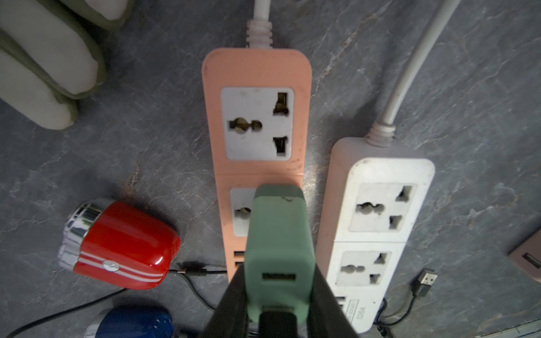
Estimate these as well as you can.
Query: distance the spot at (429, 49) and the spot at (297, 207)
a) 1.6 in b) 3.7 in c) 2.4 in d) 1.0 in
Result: b
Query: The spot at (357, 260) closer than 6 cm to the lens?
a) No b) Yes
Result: a
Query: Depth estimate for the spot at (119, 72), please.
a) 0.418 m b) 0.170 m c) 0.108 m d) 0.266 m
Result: c
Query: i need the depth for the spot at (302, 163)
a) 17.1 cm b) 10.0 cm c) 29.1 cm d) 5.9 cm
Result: b
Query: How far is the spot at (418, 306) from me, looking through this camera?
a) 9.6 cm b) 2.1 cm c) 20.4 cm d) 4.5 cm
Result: c
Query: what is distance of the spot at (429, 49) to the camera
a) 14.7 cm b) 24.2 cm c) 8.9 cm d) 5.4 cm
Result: c
